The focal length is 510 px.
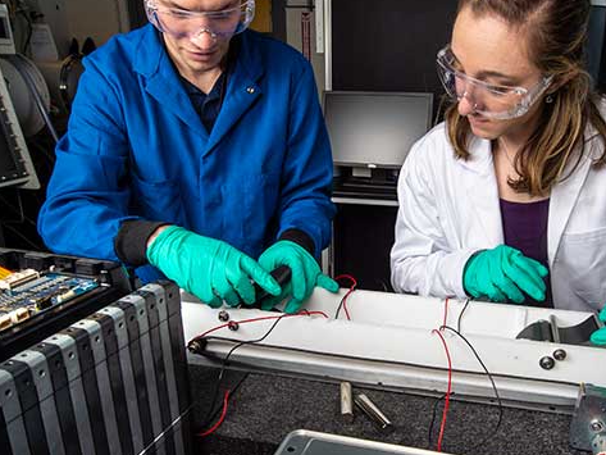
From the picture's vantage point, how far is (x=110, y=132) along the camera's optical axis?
44.6 inches

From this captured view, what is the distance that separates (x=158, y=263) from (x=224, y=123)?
1.17 ft

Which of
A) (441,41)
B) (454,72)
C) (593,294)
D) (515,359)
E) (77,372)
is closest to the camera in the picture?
(77,372)

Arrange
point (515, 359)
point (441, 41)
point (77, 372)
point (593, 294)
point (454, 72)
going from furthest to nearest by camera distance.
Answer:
1. point (441, 41)
2. point (593, 294)
3. point (454, 72)
4. point (515, 359)
5. point (77, 372)

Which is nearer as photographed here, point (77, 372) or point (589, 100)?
point (77, 372)

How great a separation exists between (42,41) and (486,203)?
10.9ft

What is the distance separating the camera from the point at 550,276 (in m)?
1.11

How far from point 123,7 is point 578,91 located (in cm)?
387

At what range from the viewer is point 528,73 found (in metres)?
0.87

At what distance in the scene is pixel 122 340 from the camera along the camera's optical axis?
596 mm

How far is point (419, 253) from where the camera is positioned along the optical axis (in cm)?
119

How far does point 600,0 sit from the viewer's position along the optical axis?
2.05 m

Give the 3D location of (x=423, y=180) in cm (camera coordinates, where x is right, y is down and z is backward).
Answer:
(29, -12, -123)

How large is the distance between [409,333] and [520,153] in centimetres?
56

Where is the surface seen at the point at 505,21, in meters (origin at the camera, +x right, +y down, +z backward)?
(0.35, -0.36, -0.86)

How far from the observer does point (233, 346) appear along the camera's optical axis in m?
0.87

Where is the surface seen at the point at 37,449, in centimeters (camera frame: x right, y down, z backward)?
(-25, 21, -51)

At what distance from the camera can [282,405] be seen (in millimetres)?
793

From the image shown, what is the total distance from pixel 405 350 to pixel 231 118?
2.16 feet

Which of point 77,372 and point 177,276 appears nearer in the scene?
point 77,372

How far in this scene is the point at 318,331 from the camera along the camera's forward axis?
0.83 meters

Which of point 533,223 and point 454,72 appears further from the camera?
point 533,223

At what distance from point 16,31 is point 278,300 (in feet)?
10.8
